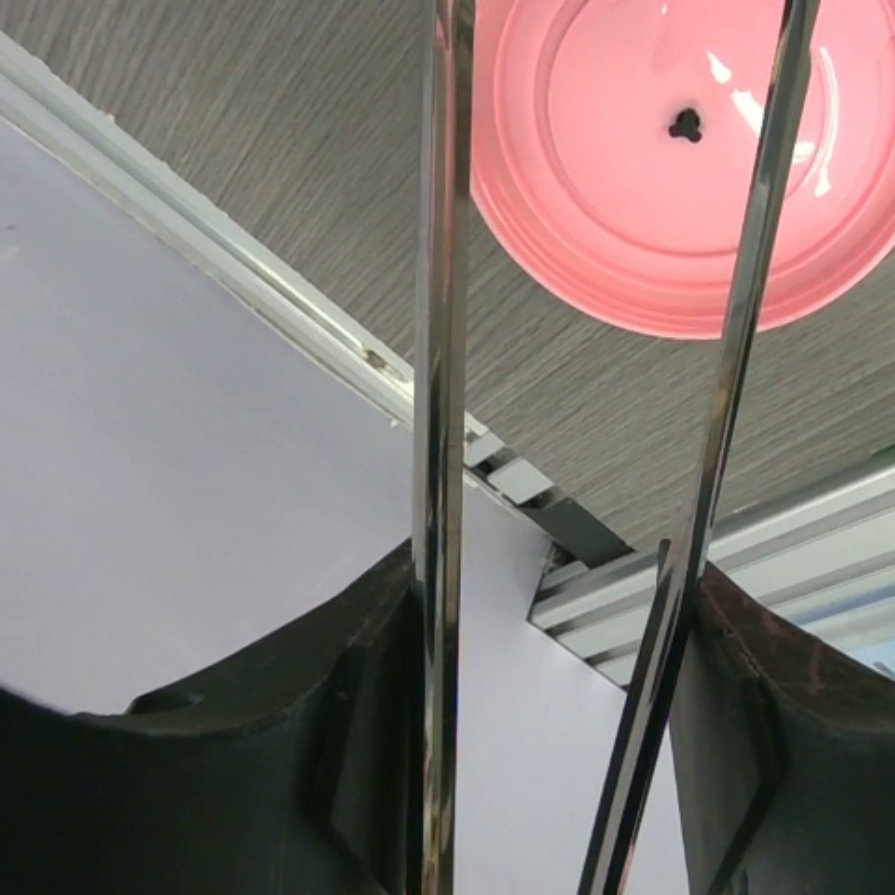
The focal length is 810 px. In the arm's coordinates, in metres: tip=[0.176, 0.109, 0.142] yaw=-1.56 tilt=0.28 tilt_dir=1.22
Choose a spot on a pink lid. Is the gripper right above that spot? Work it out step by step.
Pink lid: at (614, 187)
Spot straight below the gripper: (664, 221)
Offset right in the picture ≈ -0.015 m
Offset up in the picture ≈ 0.010 m
Picture right, in the arm's axes = (cos(yaw), sin(yaw)) = (cos(-1.56), sin(-1.56)) = (0.011, -1.000)
Picture up, in the arm's axes = (-sin(yaw), cos(yaw)) = (1.000, 0.011)
Move = offset right · picture right + offset up · picture up = -0.015 · (0.011, -1.000) + 0.010 · (1.000, 0.011) = (0.010, 0.015) m
Goal = tip + move = (0.176, 0.109) + (0.010, 0.015) = (0.186, 0.124) m
Length of the move = √(0.010² + 0.015²) = 0.018 m
Lined up (within 0.02 m)? 0.018 < 0.02, so yes
